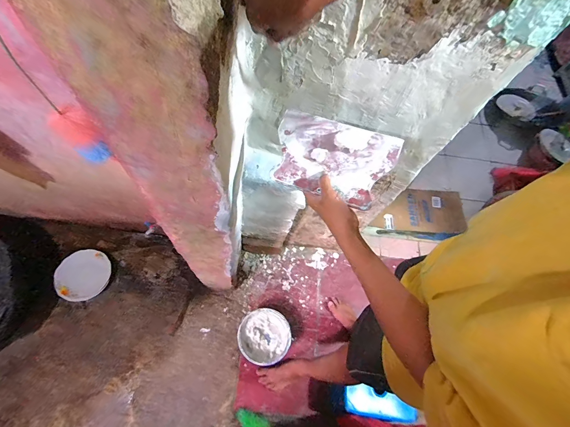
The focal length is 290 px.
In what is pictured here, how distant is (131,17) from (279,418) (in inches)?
50.20

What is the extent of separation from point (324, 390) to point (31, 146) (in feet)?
4.056

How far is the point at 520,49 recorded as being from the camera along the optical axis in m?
0.460

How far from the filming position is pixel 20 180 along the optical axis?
101.3cm

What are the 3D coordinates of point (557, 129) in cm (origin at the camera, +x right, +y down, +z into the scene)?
(193.6, -59.9, 207.2)

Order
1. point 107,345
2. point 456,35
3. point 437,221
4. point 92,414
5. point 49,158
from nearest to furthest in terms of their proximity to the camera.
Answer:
point 456,35 → point 49,158 → point 92,414 → point 107,345 → point 437,221

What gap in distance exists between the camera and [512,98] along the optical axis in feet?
7.194

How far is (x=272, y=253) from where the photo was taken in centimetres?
135.9

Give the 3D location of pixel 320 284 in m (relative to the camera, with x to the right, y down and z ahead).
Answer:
(0.160, 0.322, 1.324)

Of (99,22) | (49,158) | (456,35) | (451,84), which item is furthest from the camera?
(49,158)

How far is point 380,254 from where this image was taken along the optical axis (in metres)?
1.457

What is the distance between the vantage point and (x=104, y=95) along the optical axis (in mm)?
285

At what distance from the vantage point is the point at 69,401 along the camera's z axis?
1134mm

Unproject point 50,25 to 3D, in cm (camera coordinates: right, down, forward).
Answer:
(-18.0, -14.4, 22.4)

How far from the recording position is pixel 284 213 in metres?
0.933

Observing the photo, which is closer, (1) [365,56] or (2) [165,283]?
(1) [365,56]

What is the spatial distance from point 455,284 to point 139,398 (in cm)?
124.3

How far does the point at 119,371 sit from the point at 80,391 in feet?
0.524

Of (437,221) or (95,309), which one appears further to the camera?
(437,221)

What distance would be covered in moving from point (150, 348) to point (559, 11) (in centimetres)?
148.6

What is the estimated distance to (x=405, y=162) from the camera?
73.7cm

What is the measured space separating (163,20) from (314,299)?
1221 mm

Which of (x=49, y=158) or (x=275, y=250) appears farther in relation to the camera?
(x=275, y=250)
